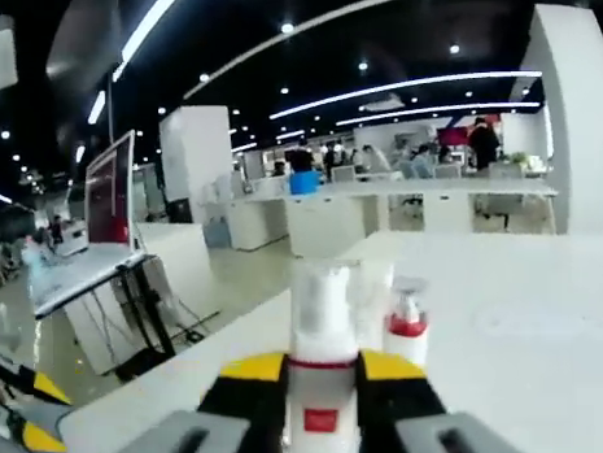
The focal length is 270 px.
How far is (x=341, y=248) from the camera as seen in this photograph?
2.880 metres

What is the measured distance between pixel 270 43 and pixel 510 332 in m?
3.563

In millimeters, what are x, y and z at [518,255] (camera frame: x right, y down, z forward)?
(608, 79, 584)

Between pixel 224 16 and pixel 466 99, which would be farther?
pixel 466 99

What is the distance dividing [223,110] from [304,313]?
17.023 feet

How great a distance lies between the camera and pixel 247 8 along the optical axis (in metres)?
2.123

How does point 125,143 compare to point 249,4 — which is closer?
point 125,143

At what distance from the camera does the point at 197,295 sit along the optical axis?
194.2 cm

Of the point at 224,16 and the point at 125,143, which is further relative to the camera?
the point at 224,16

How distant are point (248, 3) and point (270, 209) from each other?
2818 mm

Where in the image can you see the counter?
(563,330)

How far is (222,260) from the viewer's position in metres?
3.587

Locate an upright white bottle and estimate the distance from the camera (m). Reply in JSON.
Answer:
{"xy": [322, 356], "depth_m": 0.091}

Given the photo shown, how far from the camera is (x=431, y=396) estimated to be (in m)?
0.064

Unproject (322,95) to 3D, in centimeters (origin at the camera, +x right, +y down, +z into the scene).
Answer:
(38.1, -261.2, 495.6)

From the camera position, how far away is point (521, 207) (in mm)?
2202

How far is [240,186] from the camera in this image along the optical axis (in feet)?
13.375

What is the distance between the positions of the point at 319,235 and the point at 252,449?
9.724 feet

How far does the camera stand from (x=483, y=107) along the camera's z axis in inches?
167.75
